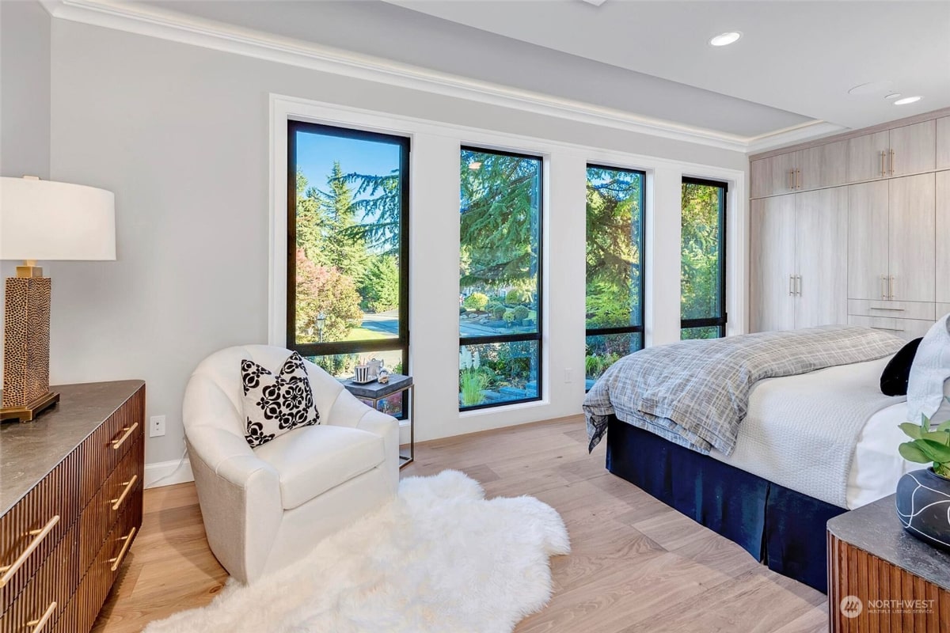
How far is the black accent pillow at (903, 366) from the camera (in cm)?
184.8
